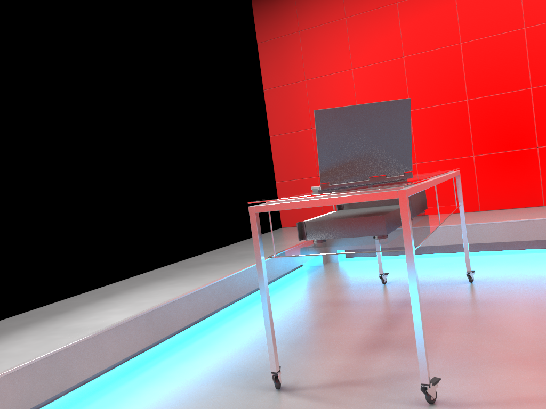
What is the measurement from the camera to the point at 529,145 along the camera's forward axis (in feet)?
13.1

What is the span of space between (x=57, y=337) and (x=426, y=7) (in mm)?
4000

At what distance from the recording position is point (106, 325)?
197 centimetres

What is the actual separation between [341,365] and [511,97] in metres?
3.20

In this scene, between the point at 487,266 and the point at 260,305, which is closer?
the point at 260,305

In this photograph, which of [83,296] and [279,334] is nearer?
[279,334]

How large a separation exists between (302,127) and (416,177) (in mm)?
2972

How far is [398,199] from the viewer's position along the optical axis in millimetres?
2230

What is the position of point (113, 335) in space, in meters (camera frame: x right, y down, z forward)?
(-0.65, 0.54, 1.94)

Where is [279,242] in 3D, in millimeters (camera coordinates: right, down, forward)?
(56, 315, 3960)

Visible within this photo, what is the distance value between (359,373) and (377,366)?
92 mm

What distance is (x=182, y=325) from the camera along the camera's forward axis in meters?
2.32

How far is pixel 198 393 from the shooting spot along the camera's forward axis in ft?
5.83

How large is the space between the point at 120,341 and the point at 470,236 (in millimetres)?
2657

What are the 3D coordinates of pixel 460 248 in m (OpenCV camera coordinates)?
(1.50, 0.35, 3.77)

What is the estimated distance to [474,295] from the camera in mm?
2548

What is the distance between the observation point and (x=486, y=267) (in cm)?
317

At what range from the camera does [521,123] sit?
401 centimetres

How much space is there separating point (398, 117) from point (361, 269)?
2142mm

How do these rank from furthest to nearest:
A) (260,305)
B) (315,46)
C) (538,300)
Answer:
1. (315,46)
2. (260,305)
3. (538,300)

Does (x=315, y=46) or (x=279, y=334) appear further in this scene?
(x=315, y=46)

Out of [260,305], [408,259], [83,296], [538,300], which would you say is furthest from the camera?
[260,305]

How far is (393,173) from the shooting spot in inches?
67.2
